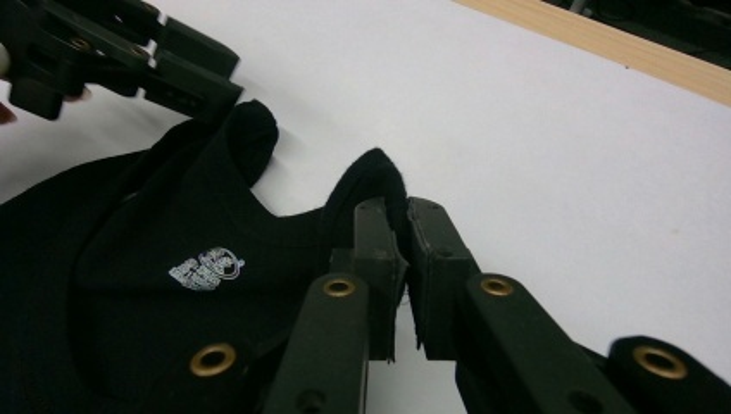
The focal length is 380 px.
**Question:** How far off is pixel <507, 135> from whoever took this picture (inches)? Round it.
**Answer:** 9in

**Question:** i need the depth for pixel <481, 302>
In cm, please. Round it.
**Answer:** 7cm

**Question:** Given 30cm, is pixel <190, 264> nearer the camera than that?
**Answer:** Yes

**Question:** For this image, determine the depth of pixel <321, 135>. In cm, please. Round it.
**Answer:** 23cm

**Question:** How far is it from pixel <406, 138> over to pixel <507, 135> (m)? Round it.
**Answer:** 0.06m

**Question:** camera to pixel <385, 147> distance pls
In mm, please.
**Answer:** 221mm

